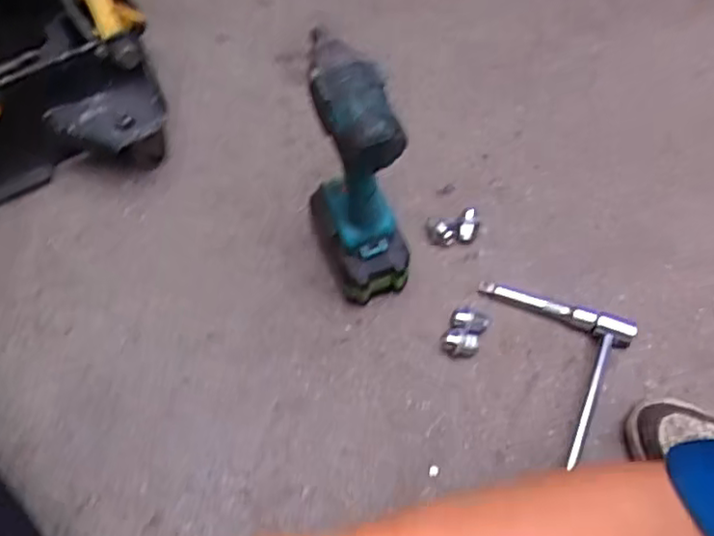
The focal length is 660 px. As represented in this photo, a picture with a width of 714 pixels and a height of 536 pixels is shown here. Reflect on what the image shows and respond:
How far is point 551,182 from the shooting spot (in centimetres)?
81.6

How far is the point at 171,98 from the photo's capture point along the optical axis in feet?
2.84

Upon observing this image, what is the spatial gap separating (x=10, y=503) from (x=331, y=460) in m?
0.29

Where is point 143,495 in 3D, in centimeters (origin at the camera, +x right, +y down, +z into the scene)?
(-20.6, 21.8, 63.2)

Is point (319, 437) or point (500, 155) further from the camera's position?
point (500, 155)

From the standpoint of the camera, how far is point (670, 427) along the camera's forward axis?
0.61 m

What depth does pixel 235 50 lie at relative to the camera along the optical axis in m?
0.90

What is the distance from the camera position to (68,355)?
0.70 meters

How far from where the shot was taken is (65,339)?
0.70 meters

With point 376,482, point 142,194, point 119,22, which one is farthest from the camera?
point 142,194

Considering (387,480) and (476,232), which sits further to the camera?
(476,232)

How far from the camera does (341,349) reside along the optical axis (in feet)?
2.34

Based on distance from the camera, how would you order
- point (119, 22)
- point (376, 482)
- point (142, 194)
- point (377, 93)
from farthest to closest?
point (142, 194)
point (119, 22)
point (376, 482)
point (377, 93)

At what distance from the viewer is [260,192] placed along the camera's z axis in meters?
0.83

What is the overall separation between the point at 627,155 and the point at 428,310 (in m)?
0.34

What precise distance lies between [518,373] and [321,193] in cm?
28.5

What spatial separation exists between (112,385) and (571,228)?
0.55m

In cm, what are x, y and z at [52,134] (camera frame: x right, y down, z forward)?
(-36.2, -15.9, 78.2)

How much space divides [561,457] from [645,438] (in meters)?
0.08

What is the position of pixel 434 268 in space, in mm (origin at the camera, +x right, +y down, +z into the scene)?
(89, 1, 762)

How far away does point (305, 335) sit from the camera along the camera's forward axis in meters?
0.71

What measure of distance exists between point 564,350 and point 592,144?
11.49 inches
